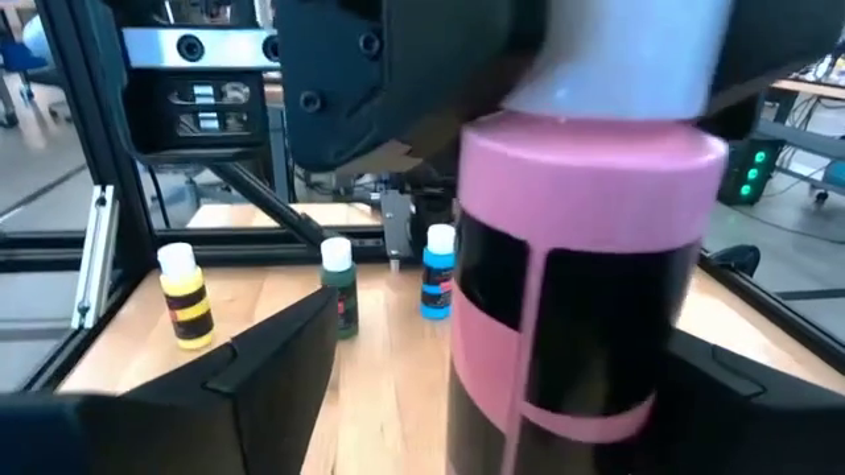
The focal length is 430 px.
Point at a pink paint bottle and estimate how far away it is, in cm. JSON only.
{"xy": [590, 170], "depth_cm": 4.6}
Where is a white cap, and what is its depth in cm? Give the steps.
Pixel: (336, 248)
Endpoints: (336, 238), (336, 271)
Span in pixels = 271 - 238 = 33 px
True span ≈ 3.0 cm
Depth = focal length × true span / span in pixels = 430 × 3.0 / 33 = 39.1 cm
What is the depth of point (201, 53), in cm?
10.7
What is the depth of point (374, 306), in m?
0.47
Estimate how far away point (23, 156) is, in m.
3.08
